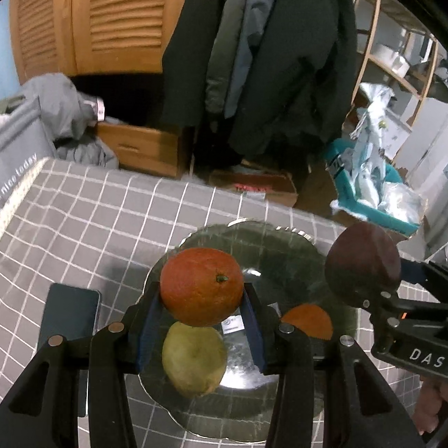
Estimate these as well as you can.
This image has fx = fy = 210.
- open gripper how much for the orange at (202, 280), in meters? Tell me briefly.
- The true width of the orange at (202, 280) is 0.040 meters.
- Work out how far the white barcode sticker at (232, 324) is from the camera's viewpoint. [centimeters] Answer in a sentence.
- The white barcode sticker at (232, 324) appears at a camera distance of 22.8 centimeters.
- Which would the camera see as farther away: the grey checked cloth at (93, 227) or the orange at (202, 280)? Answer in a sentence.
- Depth comparison of the grey checked cloth at (93, 227) and the orange at (202, 280): the farther is the grey checked cloth.
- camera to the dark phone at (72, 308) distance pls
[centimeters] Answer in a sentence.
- The distance from the camera to the dark phone at (72, 308) is 20.6 centimeters.
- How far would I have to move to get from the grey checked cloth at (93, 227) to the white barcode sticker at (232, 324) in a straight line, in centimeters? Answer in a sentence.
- The straight-line distance between the grey checked cloth at (93, 227) and the white barcode sticker at (232, 324) is 22.2 centimeters.
